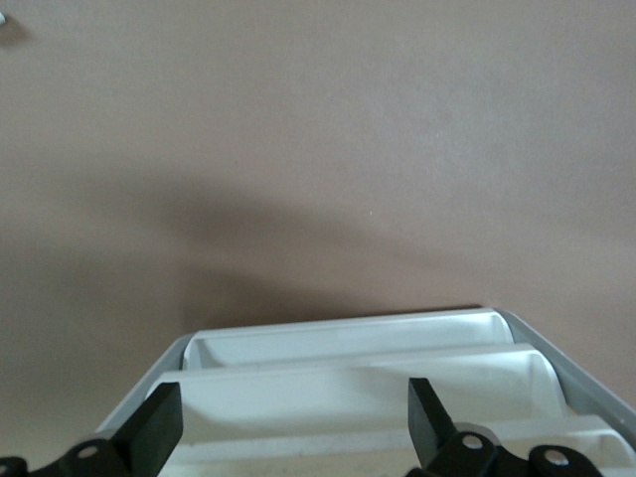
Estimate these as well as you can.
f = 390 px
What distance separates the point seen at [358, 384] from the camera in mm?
~246 millimetres.
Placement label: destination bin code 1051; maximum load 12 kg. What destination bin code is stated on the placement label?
Bin code 1051.
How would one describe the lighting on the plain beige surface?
The lighting is dim and uneven, with soft shadows falling across the surface.
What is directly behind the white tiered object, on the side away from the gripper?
A plain beige surface.
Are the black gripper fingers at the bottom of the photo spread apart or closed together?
The black gripper fingers are spread apart.
